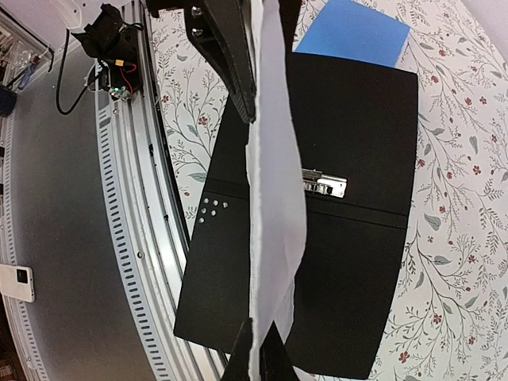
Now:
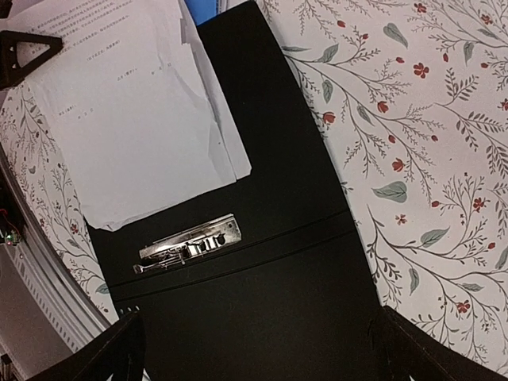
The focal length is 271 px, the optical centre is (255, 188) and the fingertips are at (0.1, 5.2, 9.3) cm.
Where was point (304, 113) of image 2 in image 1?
[412, 152]
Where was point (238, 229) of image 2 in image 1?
[343, 190]
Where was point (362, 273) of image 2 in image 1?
[396, 257]
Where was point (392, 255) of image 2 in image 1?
[416, 257]
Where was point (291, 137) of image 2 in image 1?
[400, 160]
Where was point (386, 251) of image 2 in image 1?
[414, 252]
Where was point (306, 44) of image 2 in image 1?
[429, 119]
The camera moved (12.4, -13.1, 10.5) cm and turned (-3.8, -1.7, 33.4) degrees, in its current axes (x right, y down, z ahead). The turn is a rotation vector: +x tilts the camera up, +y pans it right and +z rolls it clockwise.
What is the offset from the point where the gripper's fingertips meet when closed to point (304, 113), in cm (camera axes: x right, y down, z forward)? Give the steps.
Same point in image 1: (412, 152)
Lens distortion: too large to triangulate
Estimated depth ≈ 23.6 cm
Right of the camera ≈ 4.4 cm
Down from the camera ≈ -6.8 cm
Offset = (right, down, depth) - fingertips = (4.4, -6.8, 23.6) - (0.1, 5.2, 9.3) = (4.3, -12.0, 14.3) cm
If I closed now, would that point be between the fingertips? no
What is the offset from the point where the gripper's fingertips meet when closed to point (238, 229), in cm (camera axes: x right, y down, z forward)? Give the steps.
Same point in image 1: (343, 190)
Lens distortion: small
Corrected for the turn = (343, 190) rotated by (3.8, 1.7, -33.4) degrees = (333, 121)
Disparity in y = 121 - 229 = -108 px
Pixels from centre = 121 - 188 = -67 px
Depth = (focal length * move down - pixels from centre * move ahead) / disparity = (271 * (-13.1) - (-67) * 10.5) / (-108) = (-3550.1 - (-703.5)) / (-108) = -2846.6 / (-108) = 26.4 cm
Right of the camera = (x - centre x) * depth / focal length = (238 - 255) * 26.4 / 271 = -1.7 cm
Down from the camera = (y - centre y) * depth / focal length = (229 - 188) * 26.4 / 271 = 4.0 cm
Offset = (right, down, depth) - fingertips = (-1.7, 4.0, 26.4) - (0.1, 5.2, 9.3) = (-1.8, -1.2, 17.1) cm
If I closed now, would that point be between the fingertips? no
